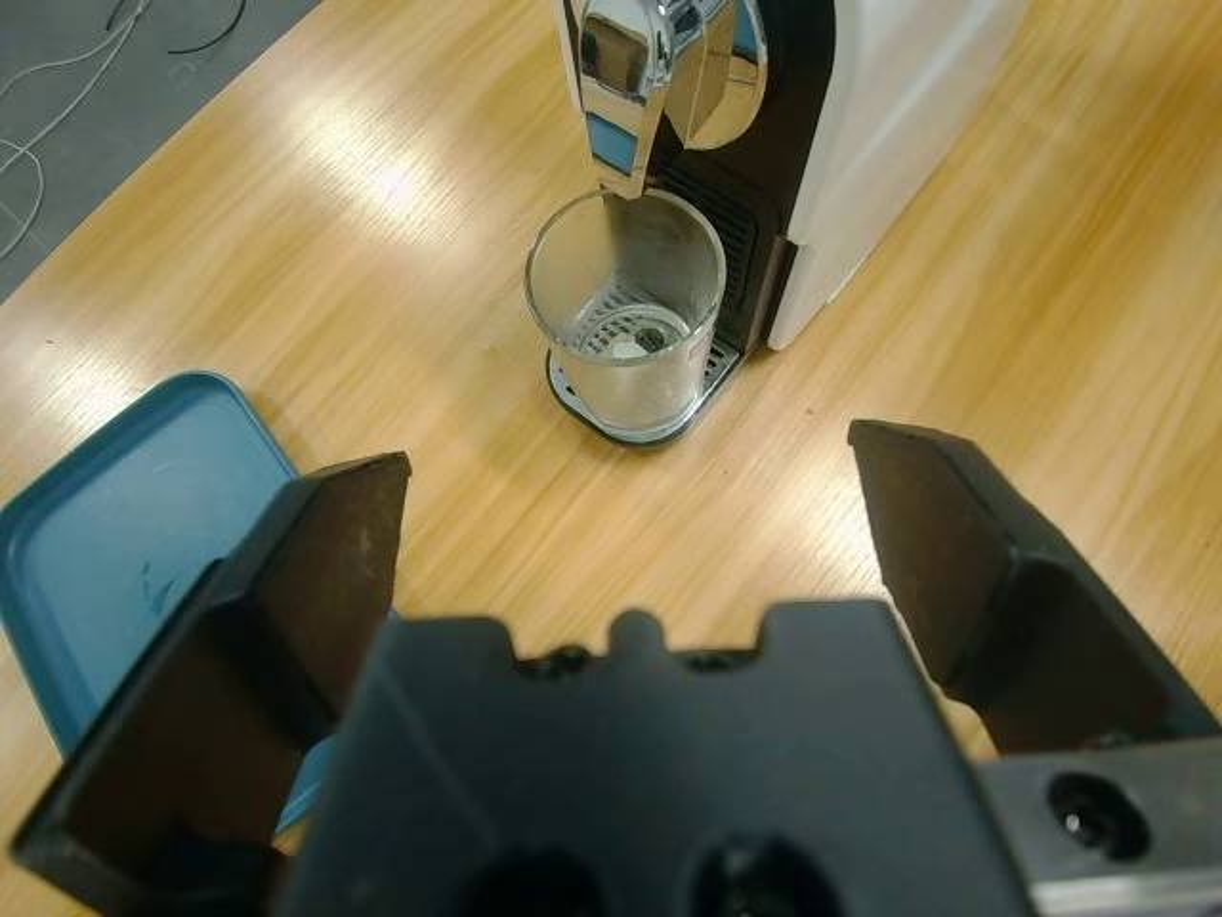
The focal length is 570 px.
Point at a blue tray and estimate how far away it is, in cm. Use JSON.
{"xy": [159, 495], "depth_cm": 31.0}
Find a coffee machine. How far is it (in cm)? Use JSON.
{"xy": [795, 119], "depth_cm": 15.4}
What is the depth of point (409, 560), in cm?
29.5
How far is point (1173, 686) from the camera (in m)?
0.058
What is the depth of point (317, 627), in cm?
8.3
